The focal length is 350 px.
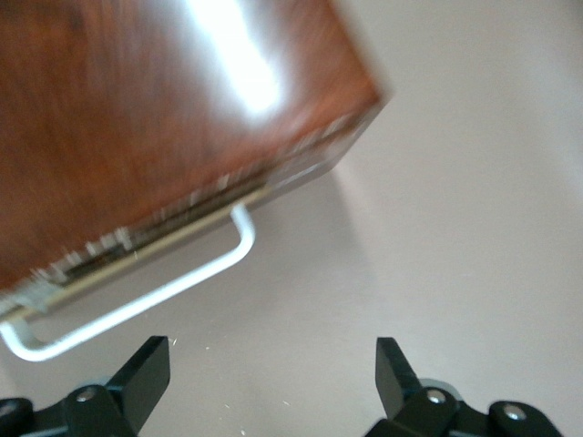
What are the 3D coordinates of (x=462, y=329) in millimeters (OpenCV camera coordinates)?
(181, 115, 378)

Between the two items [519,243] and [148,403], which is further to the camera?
[519,243]

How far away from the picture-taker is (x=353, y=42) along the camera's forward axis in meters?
0.167

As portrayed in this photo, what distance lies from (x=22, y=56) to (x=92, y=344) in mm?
302

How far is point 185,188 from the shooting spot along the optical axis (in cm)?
16.4

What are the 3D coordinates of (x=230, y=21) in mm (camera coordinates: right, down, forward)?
(-30, -95, 165)

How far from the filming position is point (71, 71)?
0.163m

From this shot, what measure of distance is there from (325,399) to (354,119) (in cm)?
31.0

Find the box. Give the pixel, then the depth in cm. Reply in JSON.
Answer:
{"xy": [137, 119], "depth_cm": 16.3}

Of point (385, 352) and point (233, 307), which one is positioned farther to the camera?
point (233, 307)

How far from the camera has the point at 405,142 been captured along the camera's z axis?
14.96 inches

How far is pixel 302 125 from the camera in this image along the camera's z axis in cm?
16.6

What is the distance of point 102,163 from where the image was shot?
163 mm

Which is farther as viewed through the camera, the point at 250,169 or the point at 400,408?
the point at 250,169

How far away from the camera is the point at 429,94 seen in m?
0.382

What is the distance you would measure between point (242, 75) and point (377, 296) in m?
0.282

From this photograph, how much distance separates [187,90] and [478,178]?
1.089 ft

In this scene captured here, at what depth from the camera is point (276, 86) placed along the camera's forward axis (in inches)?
6.52
